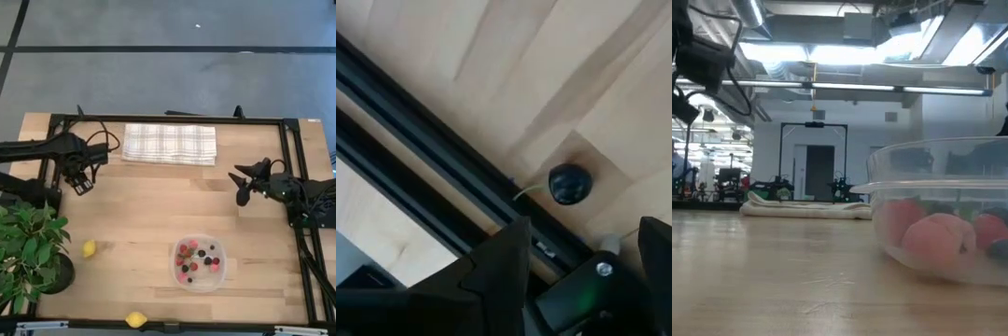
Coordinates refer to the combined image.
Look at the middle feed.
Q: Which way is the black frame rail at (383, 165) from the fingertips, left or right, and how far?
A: 11.2 cm to the left
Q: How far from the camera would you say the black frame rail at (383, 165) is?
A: about 19.0 cm
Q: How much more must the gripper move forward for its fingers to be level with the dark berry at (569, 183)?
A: about 4.9 cm
